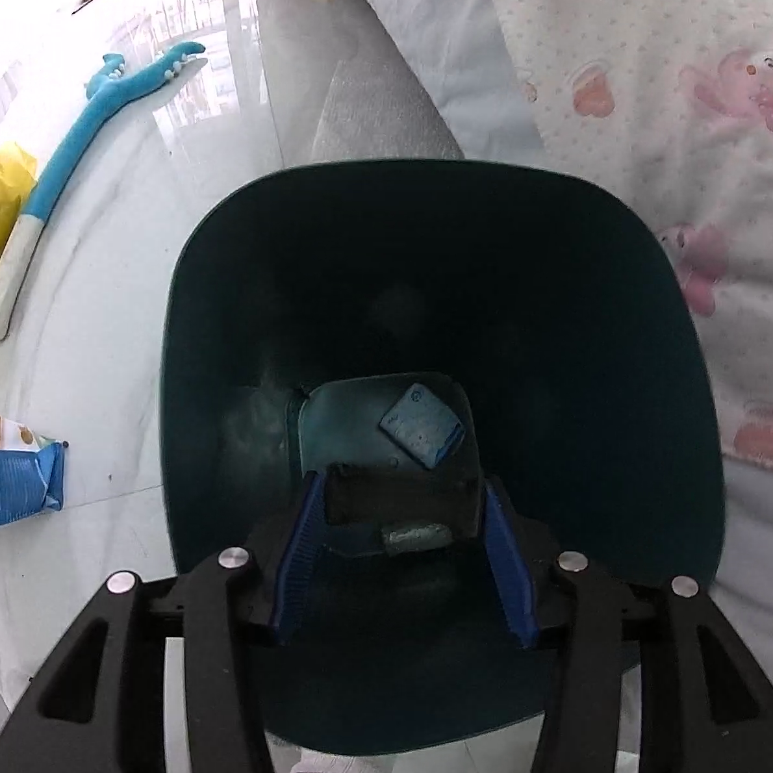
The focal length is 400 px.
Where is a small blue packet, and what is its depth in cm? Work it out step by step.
Position in the image: (423, 430)
Opposite edges: (396, 402), (451, 452)
Span in the image = sqrt((451 - 396)**2 + (452 - 402)**2) = 74 px
Physical span ~ 7.2 cm
Distance = focal length * physical span / span in the image = 400 * 7.2 / 74 = 38.9 cm
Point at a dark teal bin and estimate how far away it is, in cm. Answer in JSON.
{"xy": [437, 314], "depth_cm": 28.6}
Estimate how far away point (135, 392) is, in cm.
36.6
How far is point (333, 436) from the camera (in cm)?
38.2
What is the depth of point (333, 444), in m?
0.38
